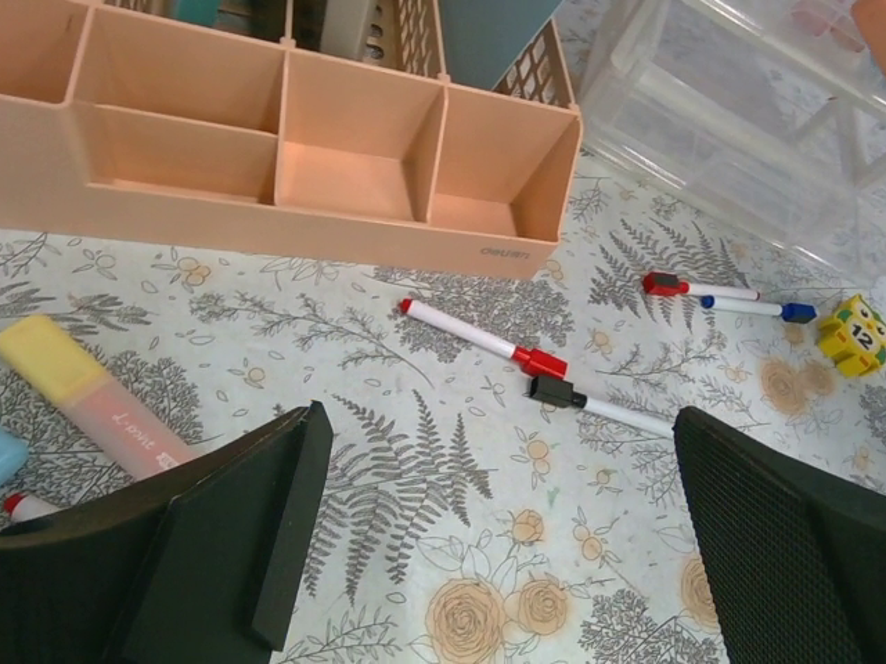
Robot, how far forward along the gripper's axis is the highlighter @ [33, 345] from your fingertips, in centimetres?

7.8 centimetres ahead.

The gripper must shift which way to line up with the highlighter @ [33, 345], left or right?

The highlighter @ [33, 345]? left.

